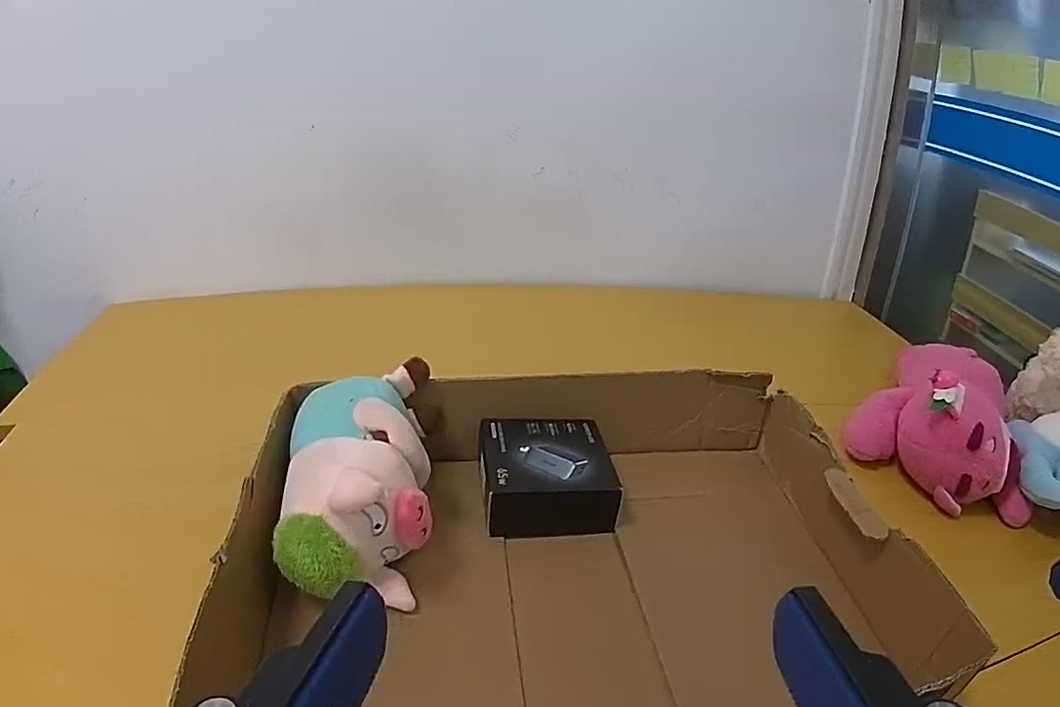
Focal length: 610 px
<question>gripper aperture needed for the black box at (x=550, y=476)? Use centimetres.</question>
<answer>10</answer>
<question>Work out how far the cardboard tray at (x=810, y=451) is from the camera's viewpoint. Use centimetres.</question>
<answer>49</answer>
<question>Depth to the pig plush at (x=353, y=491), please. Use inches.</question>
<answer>13</answer>
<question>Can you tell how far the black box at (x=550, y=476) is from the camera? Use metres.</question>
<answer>0.45</answer>
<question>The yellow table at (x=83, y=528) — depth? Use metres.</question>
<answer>0.38</answer>
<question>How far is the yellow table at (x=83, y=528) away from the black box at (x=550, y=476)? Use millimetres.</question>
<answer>410</answer>
